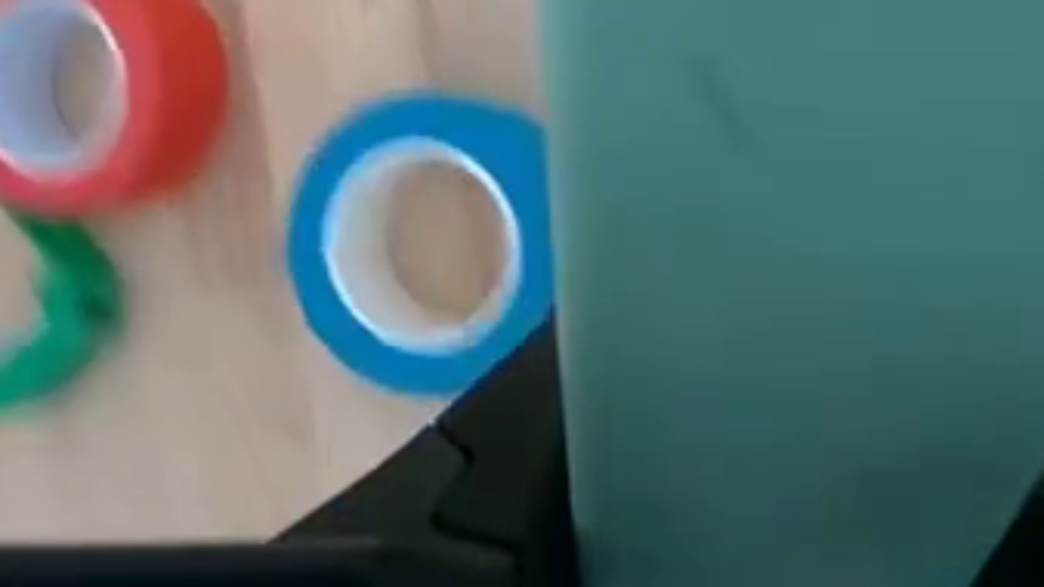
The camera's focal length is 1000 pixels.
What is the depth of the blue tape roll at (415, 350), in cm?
20.4
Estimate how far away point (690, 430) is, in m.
0.06
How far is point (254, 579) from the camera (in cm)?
3.5
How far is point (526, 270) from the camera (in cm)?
19.9
